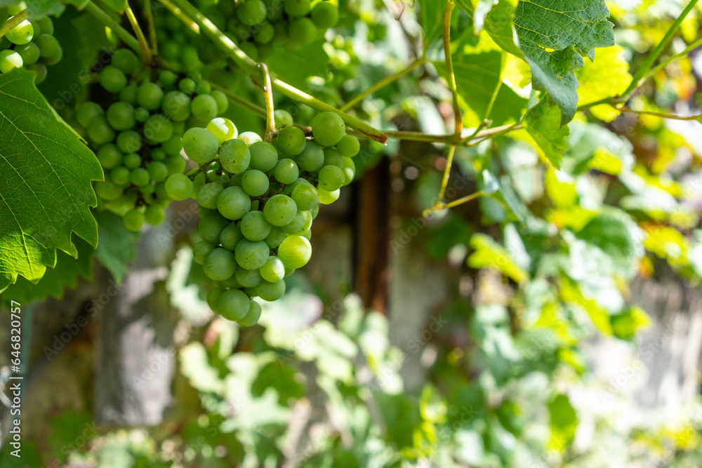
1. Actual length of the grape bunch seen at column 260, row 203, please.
9.6 centimetres.
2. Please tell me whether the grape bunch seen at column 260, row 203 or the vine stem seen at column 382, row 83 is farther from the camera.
The vine stem.
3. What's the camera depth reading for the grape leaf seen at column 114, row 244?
39.7 centimetres.
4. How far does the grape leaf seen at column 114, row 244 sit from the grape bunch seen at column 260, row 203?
16.7 centimetres.
